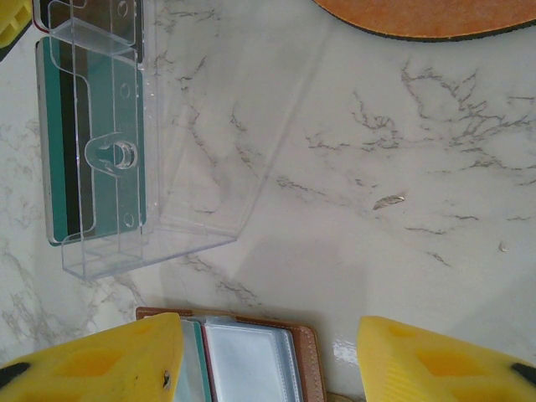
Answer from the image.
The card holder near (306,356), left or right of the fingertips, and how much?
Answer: 0.020 m right
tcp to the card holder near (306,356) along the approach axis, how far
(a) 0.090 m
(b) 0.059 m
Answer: (b)
